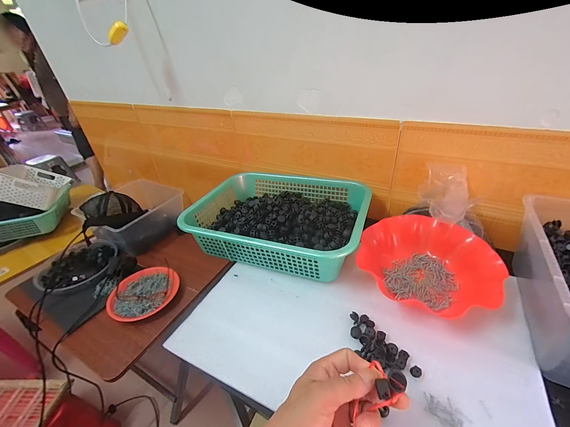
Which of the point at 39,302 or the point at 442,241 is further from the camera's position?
the point at 39,302

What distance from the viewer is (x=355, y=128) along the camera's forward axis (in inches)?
23.56

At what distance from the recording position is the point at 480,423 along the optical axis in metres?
0.319

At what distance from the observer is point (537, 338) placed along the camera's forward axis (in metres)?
0.379

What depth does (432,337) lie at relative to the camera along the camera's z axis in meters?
0.407

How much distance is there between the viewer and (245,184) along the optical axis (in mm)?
764

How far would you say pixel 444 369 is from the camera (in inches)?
14.62

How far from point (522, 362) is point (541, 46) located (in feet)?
1.633

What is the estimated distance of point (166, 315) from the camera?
0.728 metres

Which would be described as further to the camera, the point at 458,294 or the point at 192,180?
the point at 192,180

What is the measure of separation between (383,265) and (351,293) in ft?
0.316

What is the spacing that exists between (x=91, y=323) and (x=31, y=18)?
1458 mm

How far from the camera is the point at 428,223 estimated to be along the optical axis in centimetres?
53.4

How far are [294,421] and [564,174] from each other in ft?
1.919

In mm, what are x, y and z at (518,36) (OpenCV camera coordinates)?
(396, -301, 447)

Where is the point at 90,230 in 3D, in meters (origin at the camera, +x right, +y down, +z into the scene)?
(-0.813, 0.070, 1.095)

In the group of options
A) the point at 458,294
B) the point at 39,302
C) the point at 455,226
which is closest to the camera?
the point at 458,294

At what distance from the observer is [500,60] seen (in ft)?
1.517

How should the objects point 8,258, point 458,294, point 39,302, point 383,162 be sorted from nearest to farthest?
1. point 458,294
2. point 383,162
3. point 39,302
4. point 8,258

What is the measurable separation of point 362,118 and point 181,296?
689 mm

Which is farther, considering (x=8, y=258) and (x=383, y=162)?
(x=8, y=258)

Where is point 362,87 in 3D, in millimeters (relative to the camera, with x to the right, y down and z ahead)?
(174, -283, 588)

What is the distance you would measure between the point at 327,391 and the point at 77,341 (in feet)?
2.506
